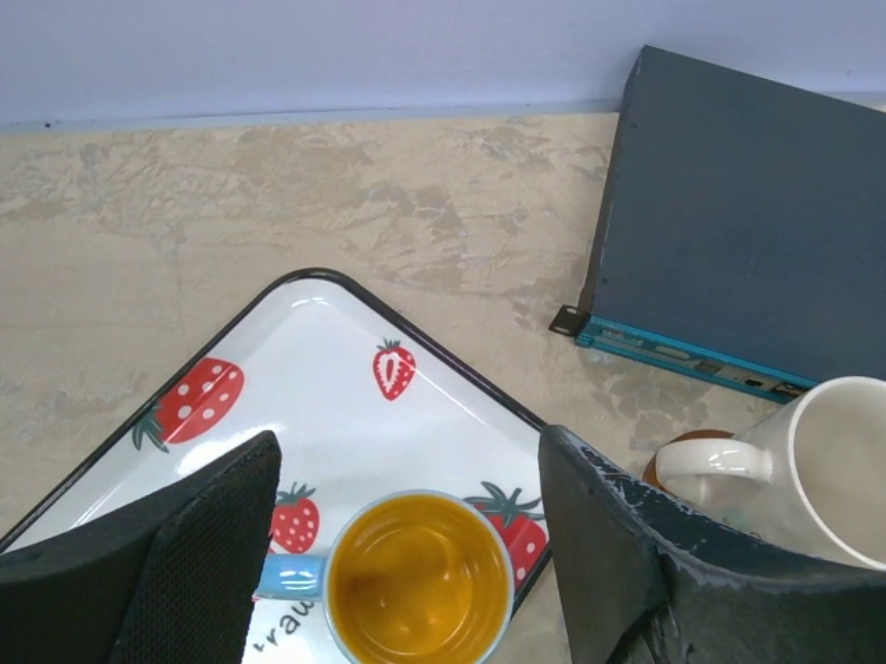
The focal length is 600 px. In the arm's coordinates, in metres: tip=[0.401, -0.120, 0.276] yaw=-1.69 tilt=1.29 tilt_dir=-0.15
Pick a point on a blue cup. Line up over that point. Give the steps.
Blue cup: pixel (417, 581)
Where the gripper would land: (394, 553)
Gap right in the image ≈ 0.015 m
Gap up in the image ≈ -0.015 m
Image right, in the arm's axes = (cos(yaw), sin(yaw)) = (cos(-1.69), sin(-1.69)) = (-0.119, -0.993)
Image up, in the arm's axes = (-sin(yaw), cos(yaw)) = (0.993, -0.119)
Move = gap right × image right + gap up × image up = 0.015 × (-0.119, -0.993) + (-0.015) × (0.993, -0.119) = (-0.017, -0.013) m
Target = tip + move = (0.401, -0.120) + (-0.017, -0.013) = (0.384, -0.133) m
Distance to move = √((-0.017)² + (-0.013)²) = 0.021 m
Lined up before moving (within 0.02 m)? 0.021 ≥ 0.02, so no
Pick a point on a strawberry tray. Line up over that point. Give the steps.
Strawberry tray: pixel (306, 353)
Where the gripper would land: (394, 553)
Gap right in the image ≈ -0.067 m
Gap up in the image ≈ 0.136 m
Image right, in the arm's axes = (cos(yaw), sin(yaw)) = (cos(-1.69), sin(-1.69)) = (-0.119, -0.993)
Image up, in the arm's axes = (-sin(yaw), cos(yaw)) = (0.993, -0.119)
Move = gap right × image right + gap up × image up = -0.067 × (-0.119, -0.993) + 0.136 × (0.993, -0.119) = (0.143, 0.050) m
Target = tip + move = (0.401, -0.120) + (0.143, 0.050) = (0.544, -0.070) m
Distance to move = √(0.143² + 0.050²) = 0.151 m
Lined up before moving (within 0.02 m)? 0.151 ≥ 0.02, so no
